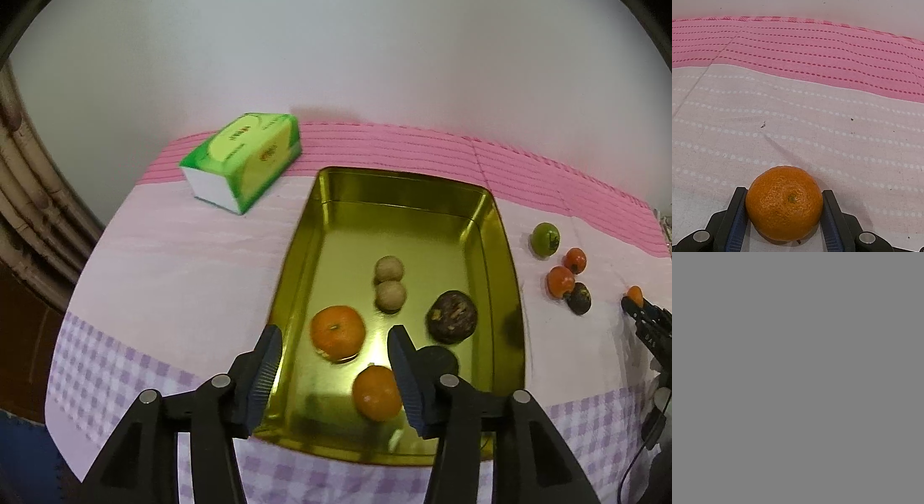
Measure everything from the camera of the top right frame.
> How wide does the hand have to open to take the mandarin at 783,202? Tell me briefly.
About 1.5 inches, judging by the image.
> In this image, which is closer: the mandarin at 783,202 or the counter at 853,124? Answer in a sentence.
The mandarin is nearer.
